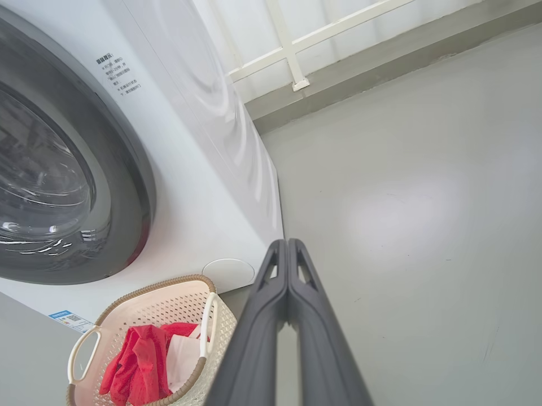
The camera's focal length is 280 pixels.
Query: Estimate, in the real 3D scene, the distance from point (x=371, y=17) to point (x=538, y=157). Report lengths in millimetres. Just the number.
Result: 866
Query: From where this photo was taken, how far away is point (x=173, y=378)? Report lengths in millimetres. Just the number.
Result: 460
Query: Say the depth of point (x=477, y=65). Report lengths in millimetres. Just the number.
Result: 966
